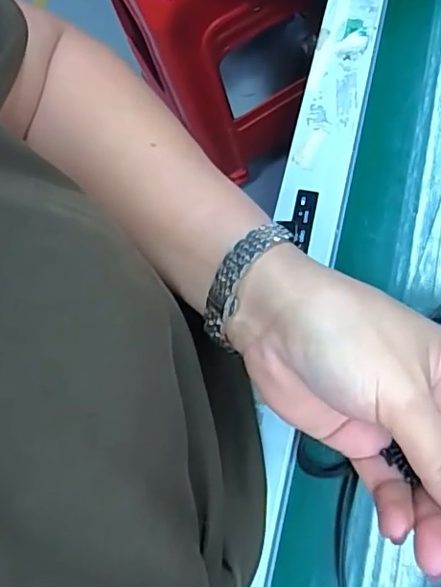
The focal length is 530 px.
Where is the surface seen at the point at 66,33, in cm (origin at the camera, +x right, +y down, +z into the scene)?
(-8.9, -15.2, 30.1)

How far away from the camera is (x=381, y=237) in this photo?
12.29 inches

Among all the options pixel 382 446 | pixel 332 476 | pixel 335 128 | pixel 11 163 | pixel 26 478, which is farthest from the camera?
pixel 335 128

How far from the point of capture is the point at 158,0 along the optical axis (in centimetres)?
65.2

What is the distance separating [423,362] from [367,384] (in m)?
0.025

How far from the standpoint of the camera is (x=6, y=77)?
0.247m

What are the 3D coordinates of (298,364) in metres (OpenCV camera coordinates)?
(0.033, 0.026, 0.223)

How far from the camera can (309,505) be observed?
0.305 metres

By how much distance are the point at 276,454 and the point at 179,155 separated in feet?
0.550

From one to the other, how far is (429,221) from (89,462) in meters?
0.225

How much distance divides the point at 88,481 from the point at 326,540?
0.529 ft

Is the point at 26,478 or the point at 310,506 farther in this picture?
the point at 310,506

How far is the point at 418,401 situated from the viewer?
209mm

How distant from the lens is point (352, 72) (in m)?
0.331

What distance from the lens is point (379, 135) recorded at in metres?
0.338

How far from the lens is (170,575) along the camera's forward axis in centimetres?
19.9

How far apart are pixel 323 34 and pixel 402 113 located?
7.8cm

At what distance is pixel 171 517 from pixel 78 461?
0.135 feet

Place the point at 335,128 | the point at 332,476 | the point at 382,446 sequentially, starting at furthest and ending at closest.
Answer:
the point at 335,128 → the point at 332,476 → the point at 382,446

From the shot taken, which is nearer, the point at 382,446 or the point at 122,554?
the point at 122,554

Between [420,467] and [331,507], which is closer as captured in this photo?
[420,467]

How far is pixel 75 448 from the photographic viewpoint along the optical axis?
0.621 feet

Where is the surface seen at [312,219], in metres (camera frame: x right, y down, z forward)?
(0.058, -0.047, 0.325)
